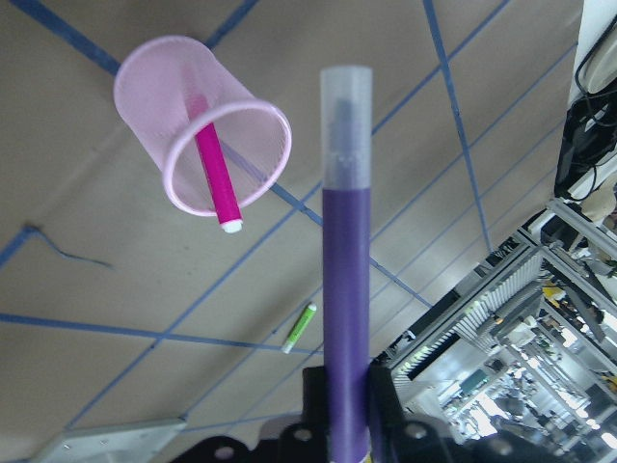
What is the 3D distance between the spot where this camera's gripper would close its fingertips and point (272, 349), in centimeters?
76.9

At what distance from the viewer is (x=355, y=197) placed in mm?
147

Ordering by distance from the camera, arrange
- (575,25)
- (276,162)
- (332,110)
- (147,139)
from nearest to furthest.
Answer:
(332,110) → (147,139) → (276,162) → (575,25)

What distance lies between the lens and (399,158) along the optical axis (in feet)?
2.225

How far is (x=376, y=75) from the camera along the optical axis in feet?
1.644

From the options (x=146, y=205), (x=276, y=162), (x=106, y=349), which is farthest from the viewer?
(x=106, y=349)

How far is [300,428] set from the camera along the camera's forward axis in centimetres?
11.6

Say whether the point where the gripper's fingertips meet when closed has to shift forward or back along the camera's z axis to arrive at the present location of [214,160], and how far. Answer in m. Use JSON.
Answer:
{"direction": "forward", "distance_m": 0.147}

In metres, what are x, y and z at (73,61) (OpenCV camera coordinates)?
(-0.159, -0.113, 0.296)

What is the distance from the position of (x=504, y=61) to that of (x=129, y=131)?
541 millimetres

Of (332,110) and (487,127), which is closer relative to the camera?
(332,110)

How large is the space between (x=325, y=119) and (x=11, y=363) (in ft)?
1.658

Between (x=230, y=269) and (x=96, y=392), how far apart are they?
261 millimetres

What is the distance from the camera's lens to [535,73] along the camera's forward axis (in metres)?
0.744

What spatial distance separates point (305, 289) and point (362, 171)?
2.174 ft

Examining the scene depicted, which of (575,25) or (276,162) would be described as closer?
(276,162)

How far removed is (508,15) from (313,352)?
744 mm

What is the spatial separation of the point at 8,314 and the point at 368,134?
43.8 centimetres

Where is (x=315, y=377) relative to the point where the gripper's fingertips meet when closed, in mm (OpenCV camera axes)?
(-11, -7, -4)

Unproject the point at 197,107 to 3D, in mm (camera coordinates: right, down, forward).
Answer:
(-78, -83, 301)

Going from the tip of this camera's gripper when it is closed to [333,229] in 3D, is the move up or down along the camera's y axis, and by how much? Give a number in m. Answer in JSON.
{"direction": "up", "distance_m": 0.059}

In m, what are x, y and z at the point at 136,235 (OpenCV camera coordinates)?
(-0.184, 0.005, 0.465)

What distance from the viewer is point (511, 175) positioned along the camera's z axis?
105.9cm

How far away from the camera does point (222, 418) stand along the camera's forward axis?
998mm

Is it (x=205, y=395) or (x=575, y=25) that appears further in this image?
(x=205, y=395)

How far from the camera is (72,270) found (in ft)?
1.470

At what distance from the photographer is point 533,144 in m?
1.002
